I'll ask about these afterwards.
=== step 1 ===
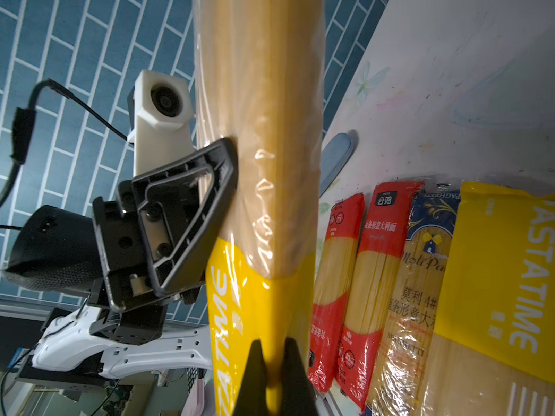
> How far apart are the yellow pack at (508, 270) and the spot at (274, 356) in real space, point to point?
Close to 0.252m.
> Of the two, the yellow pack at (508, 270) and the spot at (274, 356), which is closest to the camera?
Looks like the spot at (274, 356).
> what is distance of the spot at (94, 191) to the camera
Depth: 0.526m.
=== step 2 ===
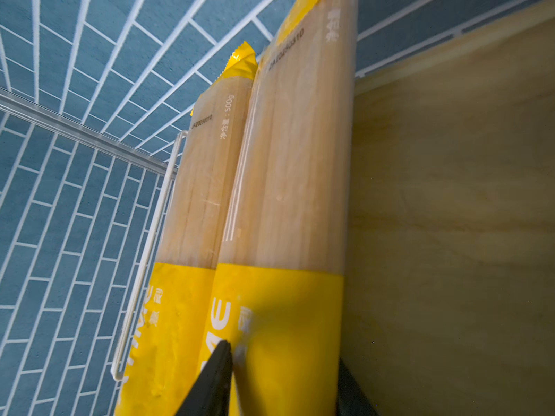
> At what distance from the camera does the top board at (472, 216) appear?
Roughly 0.085m.
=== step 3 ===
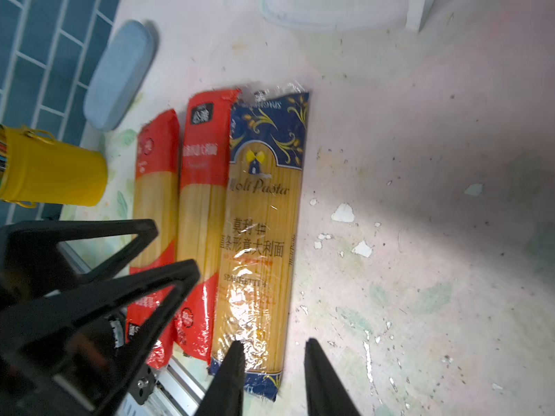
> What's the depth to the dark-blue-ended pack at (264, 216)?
About 0.231m from the camera.
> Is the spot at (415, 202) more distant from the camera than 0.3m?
Nope
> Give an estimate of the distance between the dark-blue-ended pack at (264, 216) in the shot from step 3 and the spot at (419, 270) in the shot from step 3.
Best guess: 0.142m.
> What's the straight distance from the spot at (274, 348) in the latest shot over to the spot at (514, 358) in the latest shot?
Close to 0.187m.
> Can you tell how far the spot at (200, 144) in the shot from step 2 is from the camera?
Roughly 0.182m from the viewpoint.
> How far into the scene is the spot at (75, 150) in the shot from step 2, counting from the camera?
Around 0.578m.
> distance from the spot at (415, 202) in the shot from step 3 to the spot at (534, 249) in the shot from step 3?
Just about 0.081m.
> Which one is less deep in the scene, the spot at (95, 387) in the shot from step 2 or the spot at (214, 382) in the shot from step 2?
The nearer one is the spot at (214, 382) in the shot from step 2.
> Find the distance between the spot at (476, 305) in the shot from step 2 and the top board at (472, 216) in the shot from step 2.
approx 0.029m
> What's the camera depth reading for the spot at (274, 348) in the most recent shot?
0.226m, roughly.
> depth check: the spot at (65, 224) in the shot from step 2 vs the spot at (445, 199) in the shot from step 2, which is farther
The spot at (65, 224) in the shot from step 2.
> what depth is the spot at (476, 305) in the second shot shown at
It's roughly 0.077m from the lens.
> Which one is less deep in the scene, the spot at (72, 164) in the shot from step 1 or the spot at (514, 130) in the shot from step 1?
The spot at (514, 130) in the shot from step 1.
